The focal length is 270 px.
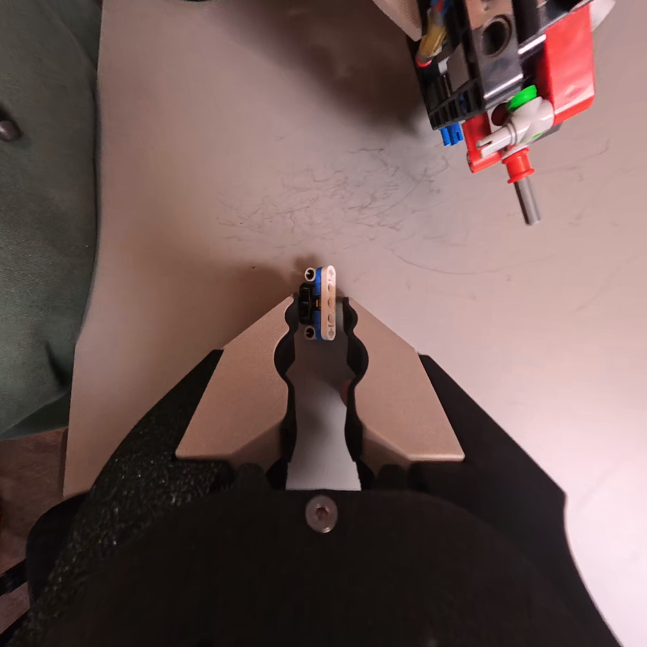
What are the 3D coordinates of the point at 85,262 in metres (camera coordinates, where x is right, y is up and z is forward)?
(-0.187, 0.048, 0.213)

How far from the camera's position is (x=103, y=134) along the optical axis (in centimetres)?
22.0

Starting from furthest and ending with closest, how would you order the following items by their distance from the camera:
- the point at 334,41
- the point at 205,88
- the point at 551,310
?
1. the point at 205,88
2. the point at 334,41
3. the point at 551,310

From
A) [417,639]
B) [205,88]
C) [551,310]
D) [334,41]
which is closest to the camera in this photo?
[417,639]

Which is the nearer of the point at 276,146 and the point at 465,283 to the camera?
the point at 465,283

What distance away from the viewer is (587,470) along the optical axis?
4.85 inches

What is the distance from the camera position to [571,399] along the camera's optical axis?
0.126 m

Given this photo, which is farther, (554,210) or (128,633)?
(554,210)

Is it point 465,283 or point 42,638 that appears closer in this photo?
point 42,638

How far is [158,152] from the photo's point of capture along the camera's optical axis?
0.202 m

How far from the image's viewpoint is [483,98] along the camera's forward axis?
6.4 centimetres

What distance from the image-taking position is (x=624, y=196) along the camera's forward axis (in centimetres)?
12.2

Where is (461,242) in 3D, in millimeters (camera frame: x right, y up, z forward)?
(72, 42, 141)

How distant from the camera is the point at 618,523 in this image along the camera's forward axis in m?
0.119

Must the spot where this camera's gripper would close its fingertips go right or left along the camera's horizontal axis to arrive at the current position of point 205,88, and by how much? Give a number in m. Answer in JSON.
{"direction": "left", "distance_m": 0.083}

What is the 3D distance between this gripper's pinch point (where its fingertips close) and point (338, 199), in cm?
6.0

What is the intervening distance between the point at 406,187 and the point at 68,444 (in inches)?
12.47

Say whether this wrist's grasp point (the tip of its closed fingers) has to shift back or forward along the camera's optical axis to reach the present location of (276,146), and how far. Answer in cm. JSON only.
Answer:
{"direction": "forward", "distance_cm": 2.1}

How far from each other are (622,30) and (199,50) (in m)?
0.243

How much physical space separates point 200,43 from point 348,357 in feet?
0.812

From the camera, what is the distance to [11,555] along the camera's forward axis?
135.0cm

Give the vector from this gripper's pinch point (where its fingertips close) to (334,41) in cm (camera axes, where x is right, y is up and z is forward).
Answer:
(0.6, 15.6, 1.1)

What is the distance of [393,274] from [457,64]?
0.294 ft

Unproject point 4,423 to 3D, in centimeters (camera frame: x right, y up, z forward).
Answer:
(-22.3, -7.0, 19.0)

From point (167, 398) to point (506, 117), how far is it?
12.6cm

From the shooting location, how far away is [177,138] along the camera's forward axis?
7.78 inches

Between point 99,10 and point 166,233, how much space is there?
0.690 feet
